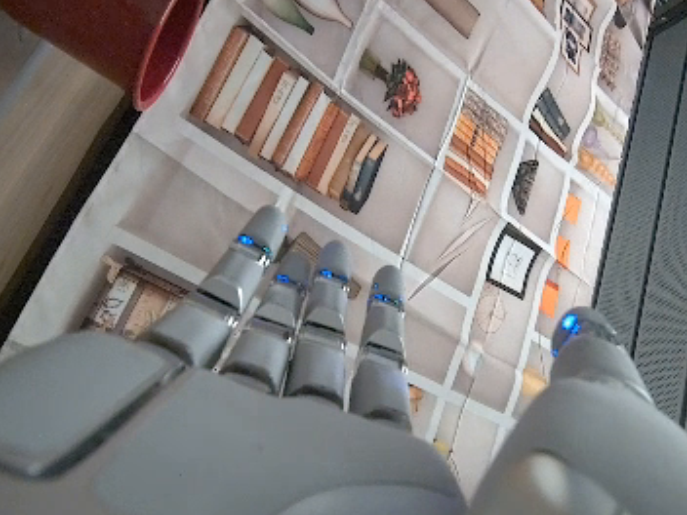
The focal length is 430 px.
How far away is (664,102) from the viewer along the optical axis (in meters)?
1.798

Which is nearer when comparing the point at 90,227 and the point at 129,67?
the point at 129,67

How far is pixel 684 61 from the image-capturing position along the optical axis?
1818 millimetres

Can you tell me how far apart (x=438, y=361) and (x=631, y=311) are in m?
1.209

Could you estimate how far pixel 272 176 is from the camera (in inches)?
24.36

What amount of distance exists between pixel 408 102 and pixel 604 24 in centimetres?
58.9

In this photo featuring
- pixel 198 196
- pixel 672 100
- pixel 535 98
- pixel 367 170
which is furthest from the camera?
pixel 672 100

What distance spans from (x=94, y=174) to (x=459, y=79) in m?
0.581

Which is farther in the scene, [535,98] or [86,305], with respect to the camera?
[535,98]

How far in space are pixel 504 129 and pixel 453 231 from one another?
231mm

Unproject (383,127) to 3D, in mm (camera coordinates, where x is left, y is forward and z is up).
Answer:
(-67, 692, 187)

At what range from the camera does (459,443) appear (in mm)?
679

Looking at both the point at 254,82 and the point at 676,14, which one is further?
the point at 676,14

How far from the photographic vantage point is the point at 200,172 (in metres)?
0.576

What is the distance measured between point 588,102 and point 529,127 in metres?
0.193

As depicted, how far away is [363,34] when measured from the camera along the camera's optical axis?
70.6 cm

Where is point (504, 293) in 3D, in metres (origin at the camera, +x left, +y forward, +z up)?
(-0.296, 0.755, -0.061)

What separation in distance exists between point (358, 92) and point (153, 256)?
0.367 meters

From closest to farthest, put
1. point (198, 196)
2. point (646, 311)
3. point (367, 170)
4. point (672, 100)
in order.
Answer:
point (198, 196) → point (367, 170) → point (646, 311) → point (672, 100)

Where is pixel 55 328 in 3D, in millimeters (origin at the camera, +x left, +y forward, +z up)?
(303, 502, -73)

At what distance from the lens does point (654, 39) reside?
2.042 m

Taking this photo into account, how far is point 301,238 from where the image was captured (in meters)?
0.618

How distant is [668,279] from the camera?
1.407 meters
